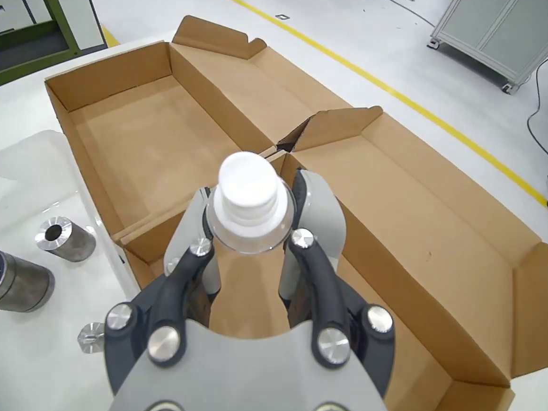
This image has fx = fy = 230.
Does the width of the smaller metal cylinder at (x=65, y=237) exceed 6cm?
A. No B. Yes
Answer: A
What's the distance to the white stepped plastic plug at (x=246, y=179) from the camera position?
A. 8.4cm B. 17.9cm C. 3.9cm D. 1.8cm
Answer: A
